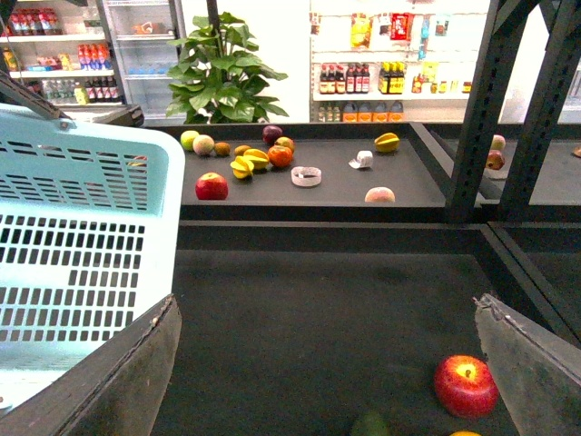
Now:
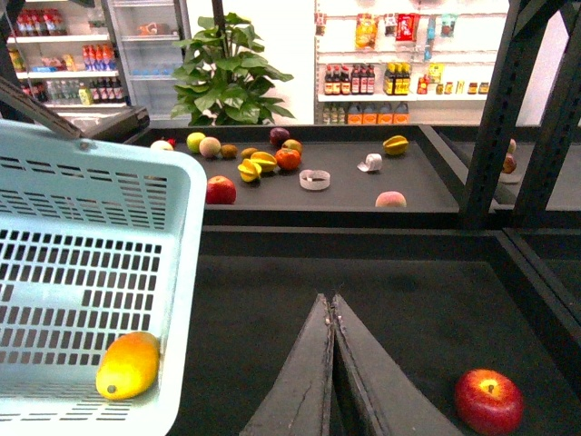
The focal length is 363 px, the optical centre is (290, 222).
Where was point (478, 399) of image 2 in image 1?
[455, 383]
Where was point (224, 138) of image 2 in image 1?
[218, 136]
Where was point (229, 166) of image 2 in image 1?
[222, 163]
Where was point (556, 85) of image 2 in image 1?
[537, 82]
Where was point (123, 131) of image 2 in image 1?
hidden
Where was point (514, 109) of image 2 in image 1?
[496, 105]
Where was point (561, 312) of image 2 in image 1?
[539, 301]
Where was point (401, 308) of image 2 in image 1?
[387, 299]
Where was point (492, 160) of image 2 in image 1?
[475, 155]
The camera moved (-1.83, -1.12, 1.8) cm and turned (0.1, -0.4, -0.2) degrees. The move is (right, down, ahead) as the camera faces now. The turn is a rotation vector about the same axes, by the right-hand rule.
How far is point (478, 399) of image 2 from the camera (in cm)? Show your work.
In image 1: (455, 383)
Lens distortion: small
Without the rotation = (455, 383) rotated by (-0.1, 0.4, 0.2) degrees = (458, 385)
Shift in x = 458 − 478 = -20 px
Pixels from centre = 458 − 290 = 168 px
Depth = (focal length × move right − pixels from centre × move ahead) / shift = (363 × (-1.83) − 168 × 1.8) / (-20) = (-664.29 − 302.4) / (-20) = -966.69 / (-20) = 48.3 cm
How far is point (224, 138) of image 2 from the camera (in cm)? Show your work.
In image 1: (218, 136)
Lens distortion: small
Without the rotation = (218, 136) rotated by (-0.1, 0.4, 0.2) degrees = (221, 137)
Shift in x = 221 − 224 = -3 px, too small to triangulate
Depth by eye ≈ 162.8 cm
